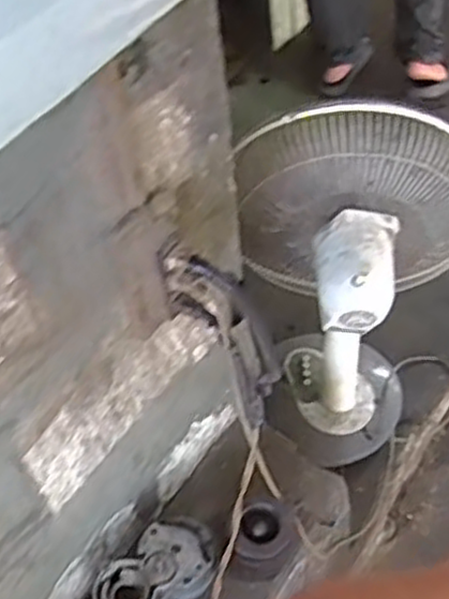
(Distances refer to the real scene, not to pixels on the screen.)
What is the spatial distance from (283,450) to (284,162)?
1.259 ft

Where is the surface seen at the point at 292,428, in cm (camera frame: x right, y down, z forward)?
(11.9, 22.6, 133.5)

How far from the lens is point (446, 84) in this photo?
194.3 cm

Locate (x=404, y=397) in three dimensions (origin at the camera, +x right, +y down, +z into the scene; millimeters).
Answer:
(340, 184, 1416)

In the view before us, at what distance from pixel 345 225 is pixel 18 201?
583 millimetres

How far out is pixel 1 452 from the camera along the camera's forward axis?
679 mm

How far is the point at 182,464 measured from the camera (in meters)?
1.006

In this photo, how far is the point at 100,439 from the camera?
807 mm

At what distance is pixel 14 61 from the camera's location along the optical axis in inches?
19.08

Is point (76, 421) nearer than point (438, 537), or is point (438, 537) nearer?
point (76, 421)

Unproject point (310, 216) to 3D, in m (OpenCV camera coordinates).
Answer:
(0.123, -0.116, 1.099)

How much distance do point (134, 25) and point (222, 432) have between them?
62.6 centimetres

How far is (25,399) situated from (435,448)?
114.9 centimetres

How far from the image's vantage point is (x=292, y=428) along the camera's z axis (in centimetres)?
133.5

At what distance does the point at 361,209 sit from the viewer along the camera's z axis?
3.517 ft

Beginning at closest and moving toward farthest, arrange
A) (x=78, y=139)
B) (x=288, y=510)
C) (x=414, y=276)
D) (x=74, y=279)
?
(x=78, y=139) → (x=74, y=279) → (x=288, y=510) → (x=414, y=276)

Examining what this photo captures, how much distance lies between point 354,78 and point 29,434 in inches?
66.55

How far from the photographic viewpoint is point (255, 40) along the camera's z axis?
2.300 meters

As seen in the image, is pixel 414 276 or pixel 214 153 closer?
pixel 214 153

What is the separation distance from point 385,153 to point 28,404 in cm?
56.6

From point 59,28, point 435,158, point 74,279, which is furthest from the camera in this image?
point 435,158

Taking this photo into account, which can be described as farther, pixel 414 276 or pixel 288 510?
pixel 414 276

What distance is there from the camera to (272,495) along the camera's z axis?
883mm
